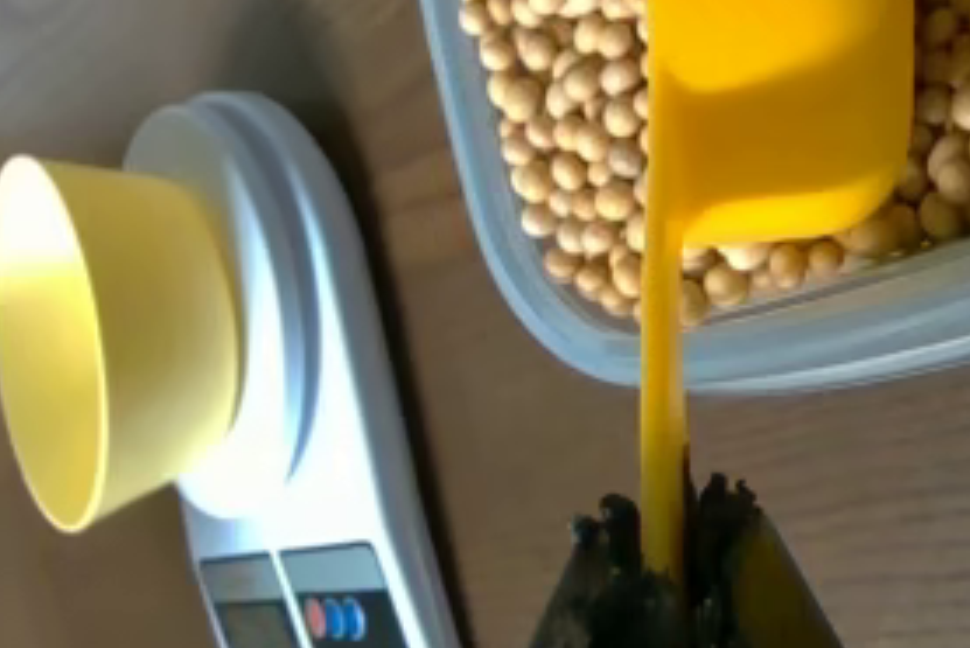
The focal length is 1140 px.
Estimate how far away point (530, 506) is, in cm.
31.9
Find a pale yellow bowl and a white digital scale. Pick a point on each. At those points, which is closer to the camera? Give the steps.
Pale yellow bowl: pixel (106, 260), depth ≈ 32.2 cm
White digital scale: pixel (299, 502), depth ≈ 36.8 cm
Depths: 32.2 < 36.8
Closer to the camera: pale yellow bowl
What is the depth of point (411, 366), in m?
0.36
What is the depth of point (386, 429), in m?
0.34
